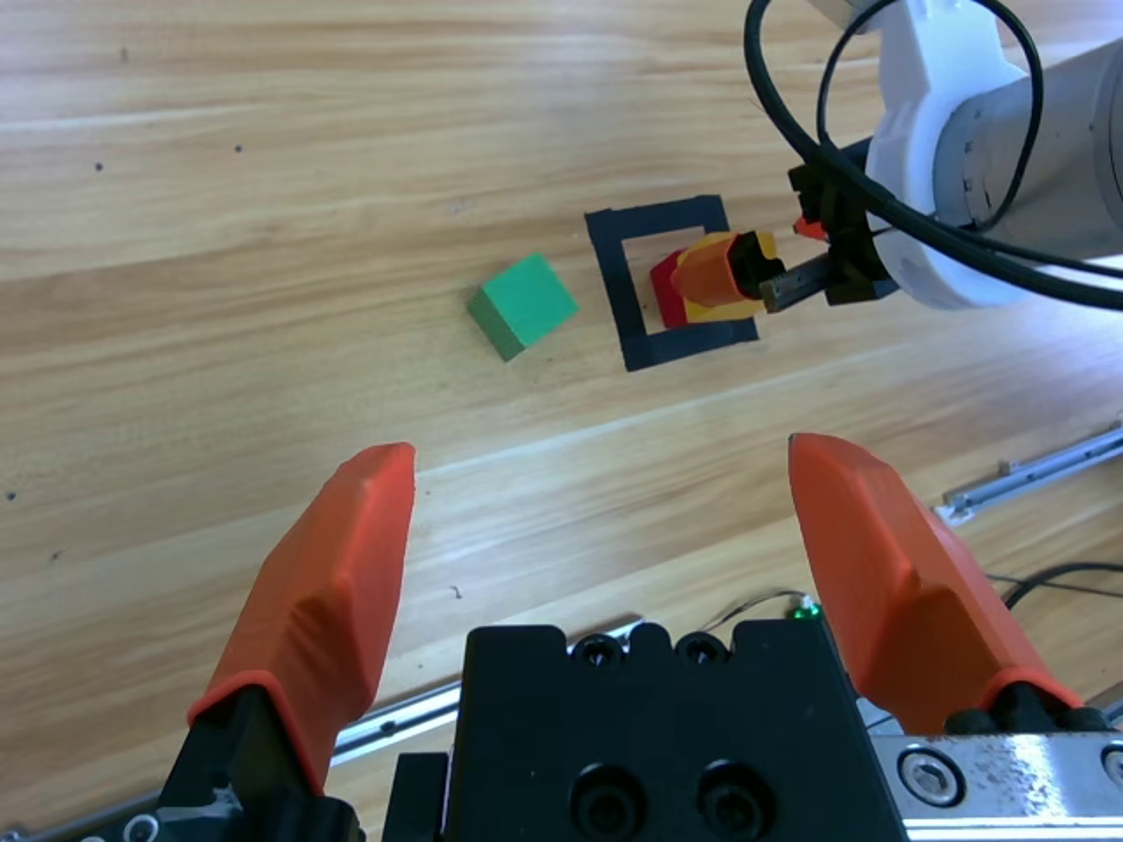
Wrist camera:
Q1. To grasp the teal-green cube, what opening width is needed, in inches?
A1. 2.0 in.

